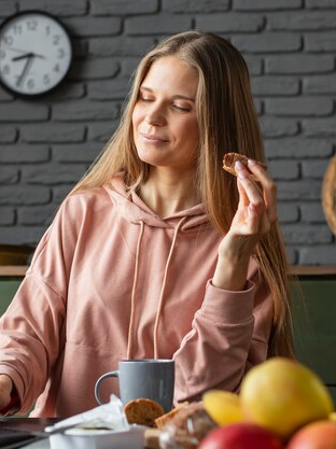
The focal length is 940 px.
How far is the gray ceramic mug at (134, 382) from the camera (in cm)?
123.3
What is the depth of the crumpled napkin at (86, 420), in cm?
102.3
